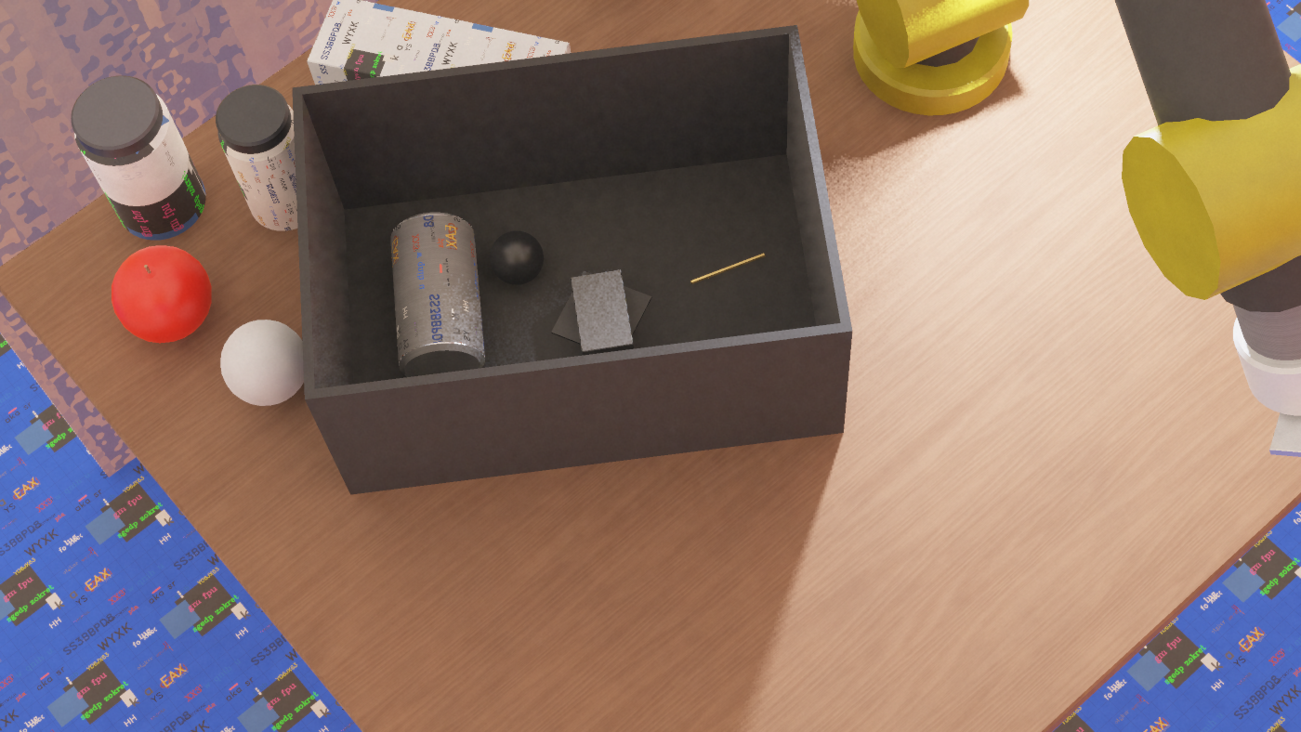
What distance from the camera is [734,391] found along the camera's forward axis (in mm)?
1438

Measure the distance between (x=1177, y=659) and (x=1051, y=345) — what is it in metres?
0.922

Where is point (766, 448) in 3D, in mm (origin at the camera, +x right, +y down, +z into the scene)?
(88, 63, 1523)

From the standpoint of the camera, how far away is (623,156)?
5.281 ft

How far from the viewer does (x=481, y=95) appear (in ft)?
4.957

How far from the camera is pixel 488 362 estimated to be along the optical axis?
5.131 feet

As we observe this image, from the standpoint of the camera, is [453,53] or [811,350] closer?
[811,350]

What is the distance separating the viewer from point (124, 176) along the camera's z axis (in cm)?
153.8

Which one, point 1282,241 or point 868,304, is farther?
point 868,304

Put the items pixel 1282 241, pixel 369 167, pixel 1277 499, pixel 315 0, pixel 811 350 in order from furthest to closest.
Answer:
pixel 315 0 > pixel 369 167 > pixel 1277 499 > pixel 811 350 > pixel 1282 241

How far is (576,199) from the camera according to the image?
1.626m

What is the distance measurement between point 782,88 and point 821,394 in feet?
0.834

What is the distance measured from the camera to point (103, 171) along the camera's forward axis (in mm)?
1536

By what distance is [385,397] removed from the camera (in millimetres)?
1382

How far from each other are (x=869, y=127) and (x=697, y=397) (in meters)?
0.336

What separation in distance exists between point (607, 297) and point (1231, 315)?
1.597 ft

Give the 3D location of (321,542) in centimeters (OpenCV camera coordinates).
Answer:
(-24.8, 13.3, 150.7)
